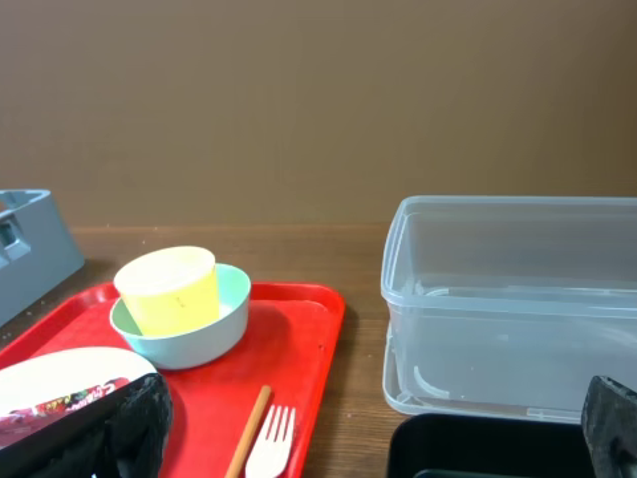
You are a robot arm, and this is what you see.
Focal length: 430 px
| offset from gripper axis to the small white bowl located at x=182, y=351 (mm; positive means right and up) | [-158, -156] |
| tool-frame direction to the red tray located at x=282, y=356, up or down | down |
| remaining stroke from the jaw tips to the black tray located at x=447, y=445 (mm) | 118 |
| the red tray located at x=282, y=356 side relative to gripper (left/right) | left |
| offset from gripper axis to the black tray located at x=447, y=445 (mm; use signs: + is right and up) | [44, -158] |
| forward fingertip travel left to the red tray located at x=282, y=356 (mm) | 229 |
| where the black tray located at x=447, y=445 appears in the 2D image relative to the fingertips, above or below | below |
